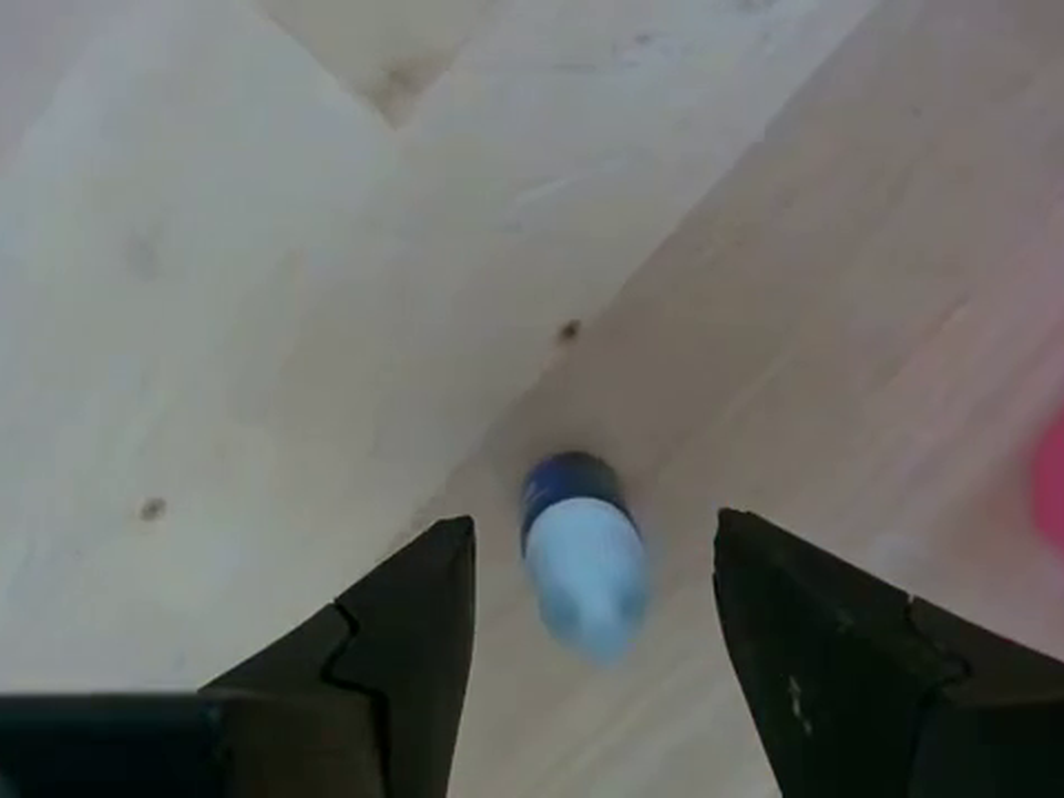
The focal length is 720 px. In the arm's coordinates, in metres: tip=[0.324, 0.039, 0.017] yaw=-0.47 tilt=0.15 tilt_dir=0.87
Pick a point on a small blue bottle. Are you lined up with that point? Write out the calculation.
Small blue bottle: at (579, 553)
Spot straight below the gripper: (588, 531)
Offset right in the image ~ -0.003 m
Offset up in the image ~ 0.002 m
Image right, in the arm's axes = (cos(yaw), sin(yaw)) = (cos(-0.47), sin(-0.47)) = (0.892, -0.453)
Image up, in the arm's axes = (-sin(yaw), cos(yaw)) = (0.453, 0.892)
Move = offset right * image right + offset up * image up = -0.003 * (0.892, -0.453) + 0.002 * (0.453, 0.892) = (-0.002, 0.003) m
New position = tip + move = (0.324, 0.039) + (-0.002, 0.003) = (0.322, 0.042) m
Distance to move = sqrt((-0.002)**2 + 0.003**2) = 0.004 m
Lined up (within 0.02 m)? 0.004 < 0.02, so yes
